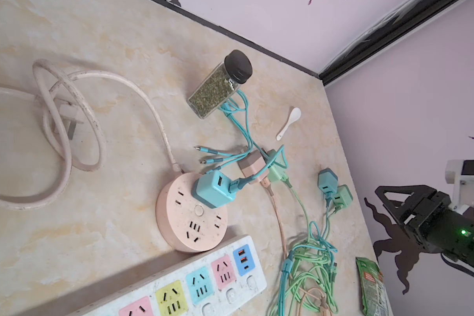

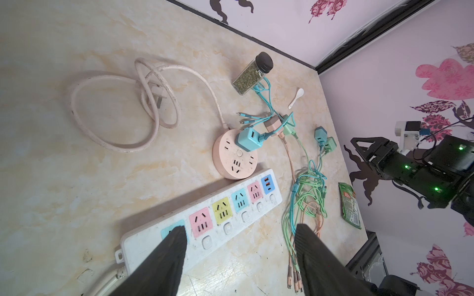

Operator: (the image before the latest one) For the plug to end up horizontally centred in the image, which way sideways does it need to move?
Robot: left
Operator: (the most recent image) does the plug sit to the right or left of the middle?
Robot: right
